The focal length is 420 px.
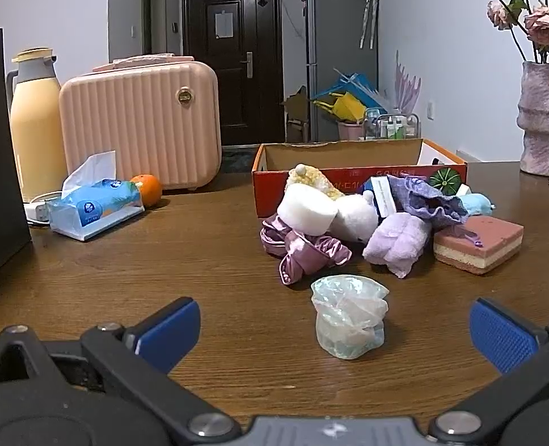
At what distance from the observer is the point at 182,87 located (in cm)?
71.1

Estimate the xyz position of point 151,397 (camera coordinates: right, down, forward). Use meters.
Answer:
(-0.023, 0.032, 0.071)

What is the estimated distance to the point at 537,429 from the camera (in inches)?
2.02

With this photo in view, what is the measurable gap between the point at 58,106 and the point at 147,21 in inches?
142.83

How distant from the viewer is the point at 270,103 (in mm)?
4957

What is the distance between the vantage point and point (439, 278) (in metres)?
0.426

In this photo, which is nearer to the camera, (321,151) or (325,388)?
(325,388)

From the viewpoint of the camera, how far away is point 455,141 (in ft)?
5.771

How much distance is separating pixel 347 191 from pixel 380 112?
6.939ft

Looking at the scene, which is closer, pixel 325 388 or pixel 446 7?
pixel 325 388

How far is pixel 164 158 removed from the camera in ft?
2.480

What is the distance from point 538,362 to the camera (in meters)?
0.072

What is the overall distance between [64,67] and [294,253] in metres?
2.959

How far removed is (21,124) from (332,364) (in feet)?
2.481

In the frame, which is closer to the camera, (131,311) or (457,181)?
(131,311)

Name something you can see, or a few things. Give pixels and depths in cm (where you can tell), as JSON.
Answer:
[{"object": "crumpled plastic bag", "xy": [350, 315], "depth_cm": 31.1}, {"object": "satin scrunchie", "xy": [302, 252], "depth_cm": 42.1}, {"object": "wooden counter", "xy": [169, 261], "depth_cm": 51.7}, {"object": "orange cardboard box", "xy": [360, 163]}]

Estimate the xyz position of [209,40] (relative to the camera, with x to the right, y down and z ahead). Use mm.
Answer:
(-820, -2128, 4673)

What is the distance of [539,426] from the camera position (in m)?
0.052
